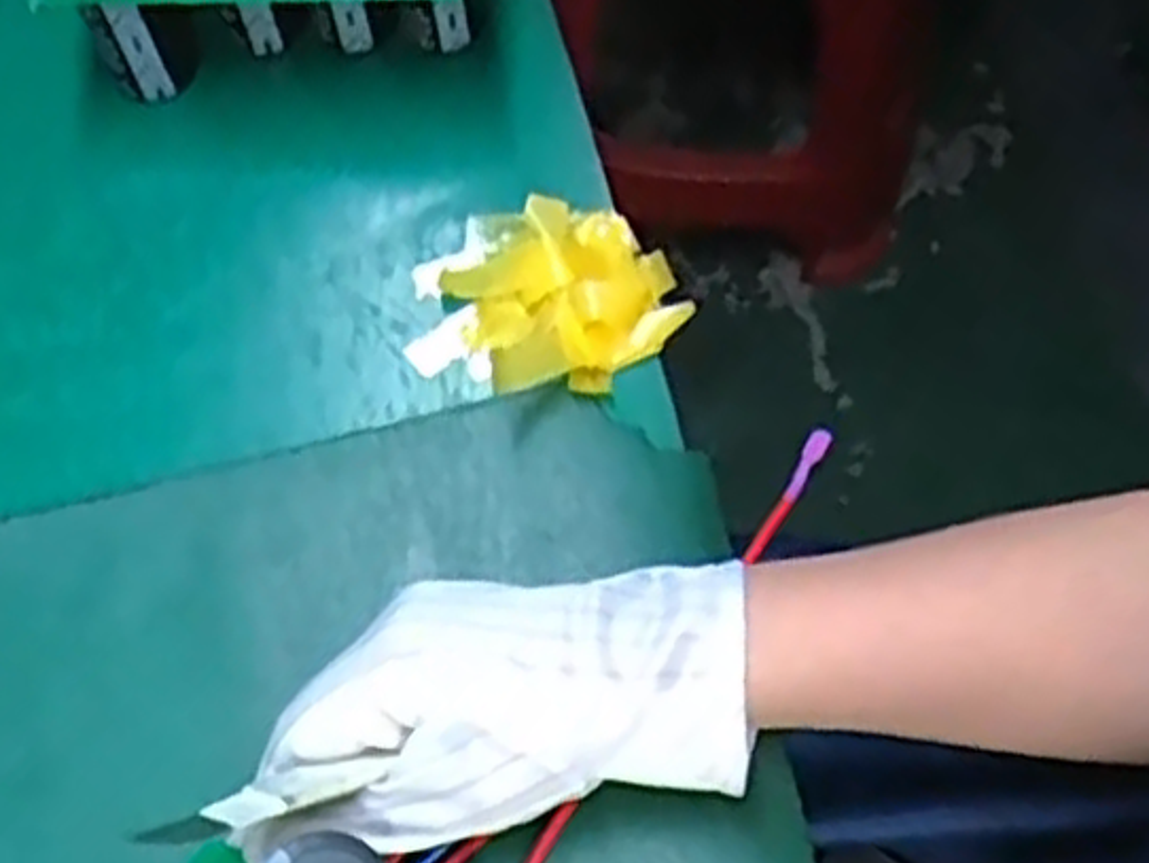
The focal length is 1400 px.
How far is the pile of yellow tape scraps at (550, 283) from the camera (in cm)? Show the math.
Opposite edges: (422, 298), (689, 300)
Physical size: about 9.4 cm
Apparent size = sqrt((689 - 422)^2 + (300 - 298)^2) = 267 px
Depth = focal length * physical size / apparent size = 1400 * 9.4 / 267 = 49.3 cm
